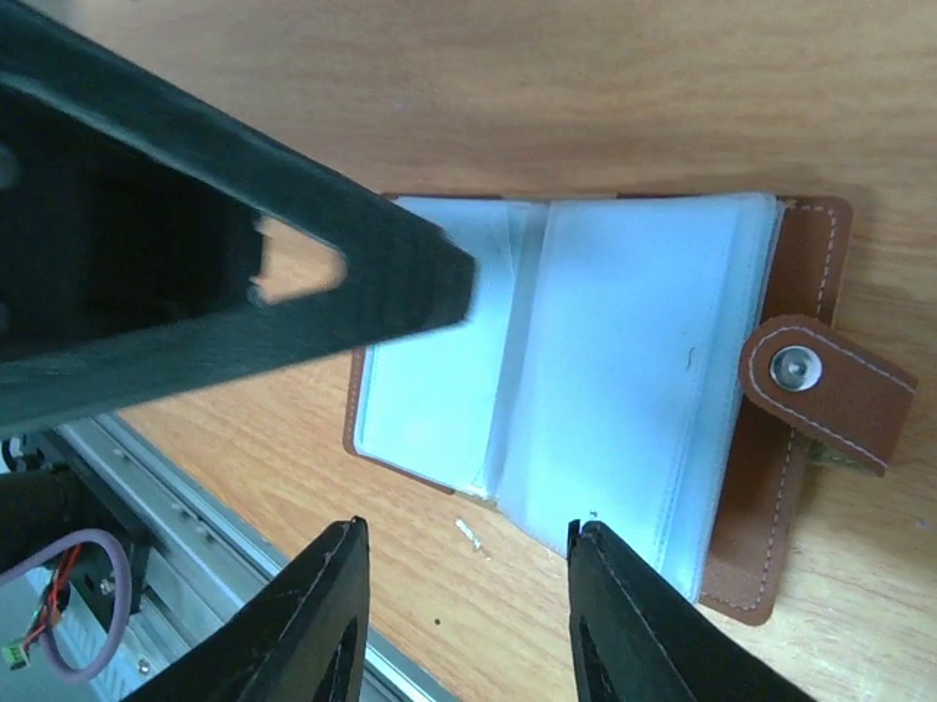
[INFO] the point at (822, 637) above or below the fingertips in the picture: below
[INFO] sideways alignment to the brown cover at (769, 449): right: 7.0 centimeters
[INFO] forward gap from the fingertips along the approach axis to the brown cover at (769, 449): 3.9 centimeters
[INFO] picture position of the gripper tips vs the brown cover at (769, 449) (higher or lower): lower
